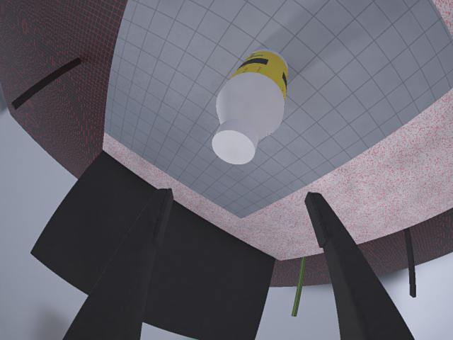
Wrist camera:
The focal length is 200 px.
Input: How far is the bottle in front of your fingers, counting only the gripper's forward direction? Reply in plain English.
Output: For the fingertips to be even with the bottle, the arm must advance 55 millimetres.
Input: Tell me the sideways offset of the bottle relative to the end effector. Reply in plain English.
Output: To line the gripper up with the bottle, it needs to move 8 millimetres right.
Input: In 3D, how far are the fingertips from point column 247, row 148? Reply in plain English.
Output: Right now, point column 247, row 148 is 33 millimetres from the gripper tips.
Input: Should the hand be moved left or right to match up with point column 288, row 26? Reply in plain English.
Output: Relative to the gripper, point column 288, row 26 is on the right.
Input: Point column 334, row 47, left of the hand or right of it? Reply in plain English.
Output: The side of the gripper that point column 334, row 47 is on is the right.
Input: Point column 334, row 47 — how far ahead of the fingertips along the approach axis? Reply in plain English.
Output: The forward distance from the fingertips along the tool axis to point column 334, row 47 is 158 millimetres.
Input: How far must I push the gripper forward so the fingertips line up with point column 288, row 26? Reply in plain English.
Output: The forward distance from the fingertips along the tool axis to point column 288, row 26 is 172 millimetres.
